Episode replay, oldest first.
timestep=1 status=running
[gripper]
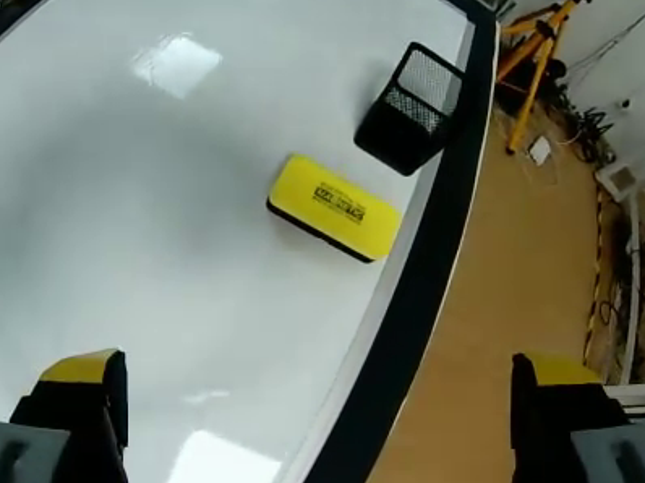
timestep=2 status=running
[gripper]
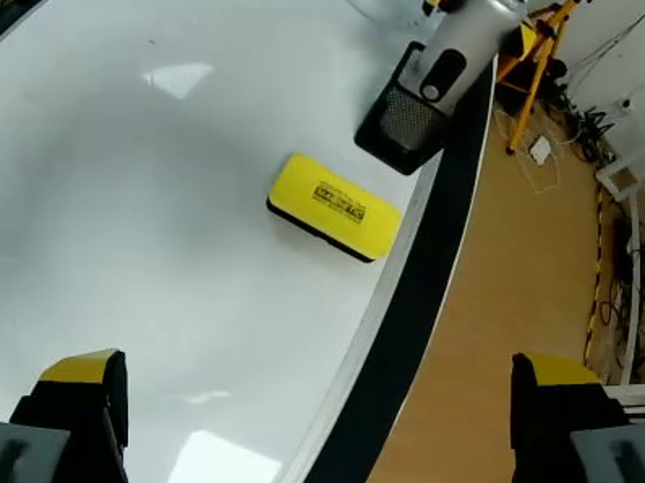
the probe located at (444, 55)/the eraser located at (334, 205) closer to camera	the probe
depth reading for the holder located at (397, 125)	11 inches
